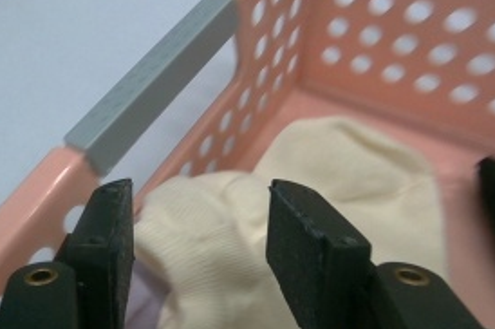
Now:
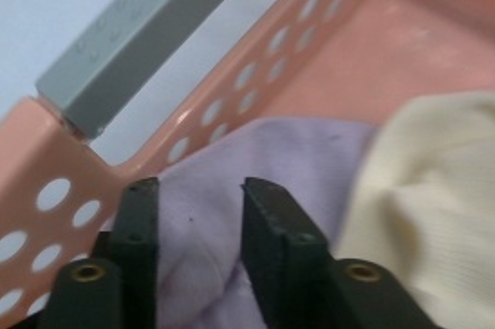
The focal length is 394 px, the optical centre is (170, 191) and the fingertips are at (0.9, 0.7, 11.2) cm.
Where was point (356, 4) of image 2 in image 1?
[279, 102]
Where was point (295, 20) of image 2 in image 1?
[236, 107]
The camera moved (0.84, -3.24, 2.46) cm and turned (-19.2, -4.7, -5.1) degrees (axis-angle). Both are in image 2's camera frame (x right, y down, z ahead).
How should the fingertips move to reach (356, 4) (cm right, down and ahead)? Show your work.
Same point in image 1: (279, 102)
Lens distortion: small
Corrected for the turn = (279, 102) rotated by (19.2, 4.7, 5.1) degrees = (349, -45)
Shift in y = -45 − 4 = -49 px
Pixels from centre = -45 − 191 = -236 px
Depth = (focal length × move down − pixels from centre × move ahead) / shift = (394 × (-3.24) − (-236) × 2.46) / (-49) = (-1276.56 − (-580.56)) / (-49) = -696 / (-49) = 14.2 cm
Right of the camera = (x − centre x) × depth / focal length = (356 − 170) × 14.2 / 394 = 6.7 cm
Down from the camera = (y − centre y) × depth / focal length = (4 − 191) × 14.2 / 394 = -6.7 cm
Offset = (right, down, depth) − fingertips = (6.7, -6.7, 14.2) − (0.9, 0.7, 11.2) = (5.8, -7.4, 3.0) cm
Would closing now pinch that exact spot? no
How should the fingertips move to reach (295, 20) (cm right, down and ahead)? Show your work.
Same point in image 1: (236, 107)
Lens distortion: small
Corrected for the turn = (236, 107) rotated by (19.2, 4.7, 5.1) degrees = (297, -42)
Shift in y = -42 − 20 = -62 px
Pixels from centre = -42 − 191 = -233 px
Depth = (focal length × move down − pixels from centre × move ahead) / shift = (394 × (-3.24) − (-233) × 2.46) / (-62) = (-1276.56 − (-573.18)) / (-62) = -703.38 / (-62) = 11.3 cm
Right of the camera = (x − centre x) × depth / focal length = (295 − 170) × 11.3 / 394 = 3.6 cm
Down from the camera = (y − centre y) × depth / focal length = (20 − 191) × 11.3 / 394 = -4.9 cm
Offset = (right, down, depth) − fingertips = (3.6, -4.9, 11.3) − (0.9, 0.7, 11.2) = (2.7, -5.6, 0.1) cm
Would closing now pinch that exact spot? no
